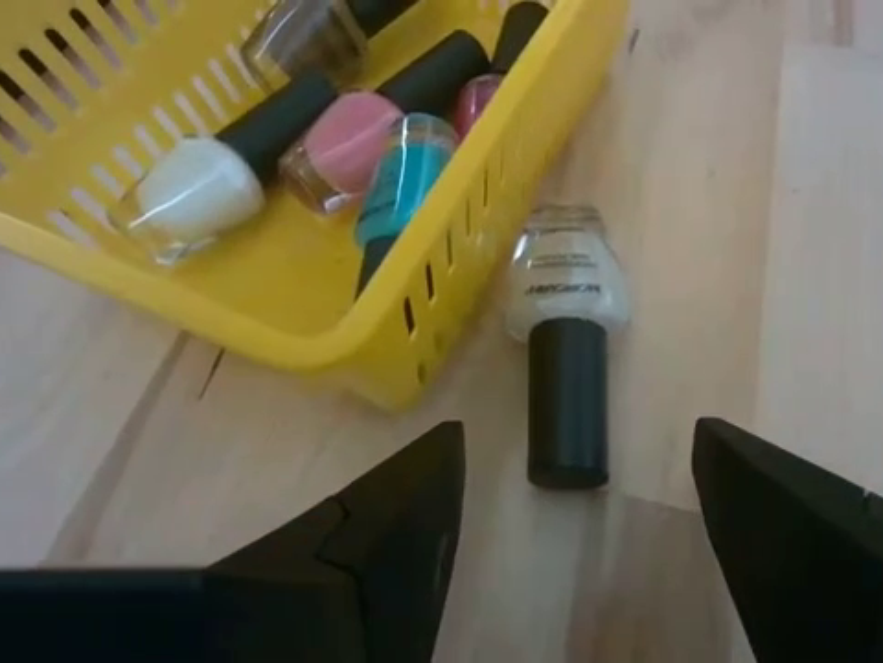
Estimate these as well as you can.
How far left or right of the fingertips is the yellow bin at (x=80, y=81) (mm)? 112 millimeters to the left, more or less.
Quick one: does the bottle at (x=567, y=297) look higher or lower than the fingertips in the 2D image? The bottle at (x=567, y=297) is higher in the 2D image.
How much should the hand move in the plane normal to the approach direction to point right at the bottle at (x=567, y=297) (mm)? Move the gripper 3 millimeters to the left and 20 millimeters up.
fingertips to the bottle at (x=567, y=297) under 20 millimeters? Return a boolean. False
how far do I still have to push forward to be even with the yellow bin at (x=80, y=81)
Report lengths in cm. Looks like 4.7 centimeters.
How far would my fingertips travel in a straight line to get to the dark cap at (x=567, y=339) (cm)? 2.3 centimeters from the fingertips.
